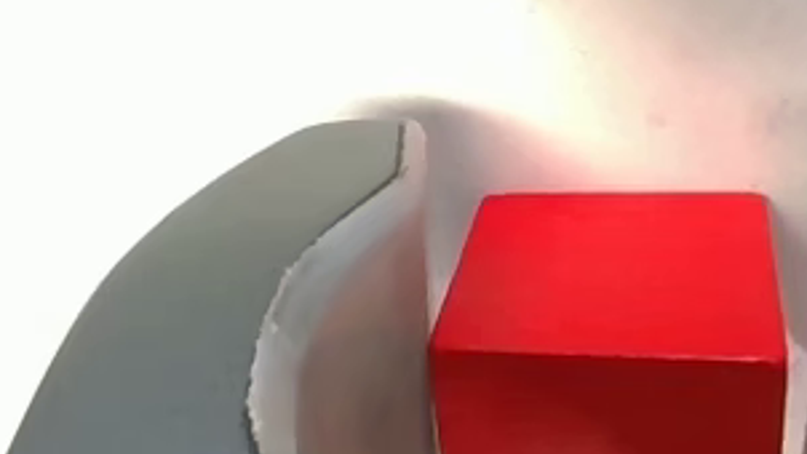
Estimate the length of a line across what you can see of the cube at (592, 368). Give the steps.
Real span ≈ 3.9 cm
Edge pixels: (431, 368), (786, 368)
Span in the image = 786 - 431 = 355 px
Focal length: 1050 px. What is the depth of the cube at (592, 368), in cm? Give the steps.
Distance from the camera = focal length × real span / span in the image = 1050 × 3.9 / 355 = 11.5 cm
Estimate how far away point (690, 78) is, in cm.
14.1
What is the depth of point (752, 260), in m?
0.13
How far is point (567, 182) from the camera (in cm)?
15.2
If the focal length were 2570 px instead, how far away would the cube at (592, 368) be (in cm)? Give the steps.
Distance from the camera = focal length × real span / span in the image = 2570 × 3.9 / 355 = 28.2 cm
